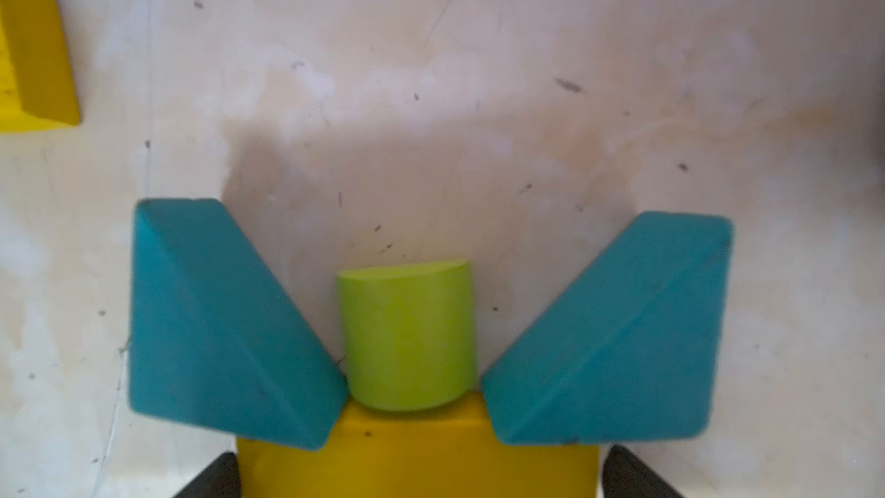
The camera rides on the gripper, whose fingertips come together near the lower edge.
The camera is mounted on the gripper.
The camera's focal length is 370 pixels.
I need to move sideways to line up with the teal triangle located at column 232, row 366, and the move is 0.037 meters left.
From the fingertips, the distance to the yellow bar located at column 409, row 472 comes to 0.005 meters.
